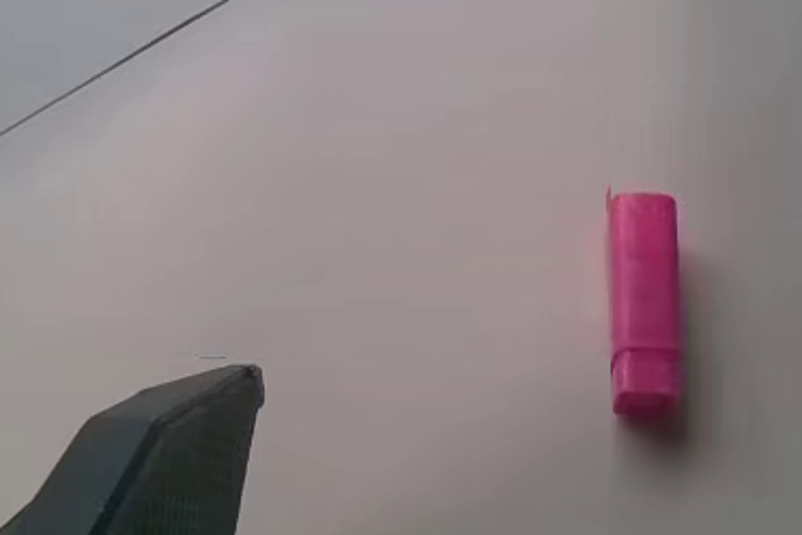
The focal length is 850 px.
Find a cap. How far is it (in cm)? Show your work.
Position in the image: (646, 297)
Edge pixels: (642, 191), (648, 425)
Apparent span = sqrt((648 - 642)^2 + (425 - 191)^2) = 234 px
Real span ≈ 3.5 cm
Depth = focal length * real span / apparent span = 850 * 3.5 / 234 = 12.7 cm
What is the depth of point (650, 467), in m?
0.122
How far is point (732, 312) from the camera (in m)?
0.134
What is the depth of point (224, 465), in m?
0.089
